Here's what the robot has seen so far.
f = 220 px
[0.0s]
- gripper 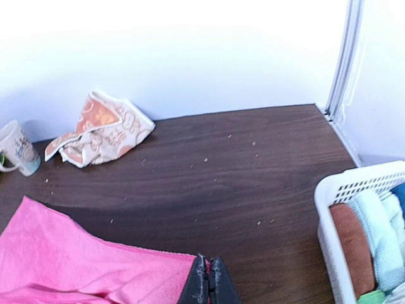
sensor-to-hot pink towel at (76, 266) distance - 11.4 inches
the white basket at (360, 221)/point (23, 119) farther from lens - point (23, 119)
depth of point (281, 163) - 16.6 inches
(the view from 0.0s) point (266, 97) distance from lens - 21.0 inches
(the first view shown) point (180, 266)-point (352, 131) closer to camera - point (180, 266)
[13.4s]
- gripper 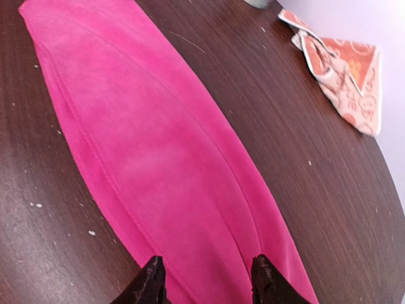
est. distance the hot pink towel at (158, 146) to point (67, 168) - 3.3 inches
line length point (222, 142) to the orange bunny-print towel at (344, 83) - 11.4 inches
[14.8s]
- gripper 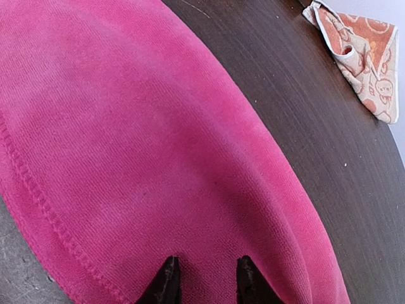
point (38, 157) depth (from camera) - 2.9 inches
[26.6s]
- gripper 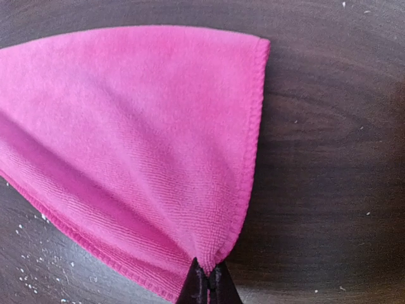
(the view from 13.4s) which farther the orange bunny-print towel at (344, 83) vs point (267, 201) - the orange bunny-print towel at (344, 83)
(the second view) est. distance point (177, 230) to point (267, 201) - 3.6 inches
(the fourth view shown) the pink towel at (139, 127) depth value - 4.8 inches
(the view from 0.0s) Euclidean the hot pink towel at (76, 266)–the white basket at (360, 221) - 18.3 inches
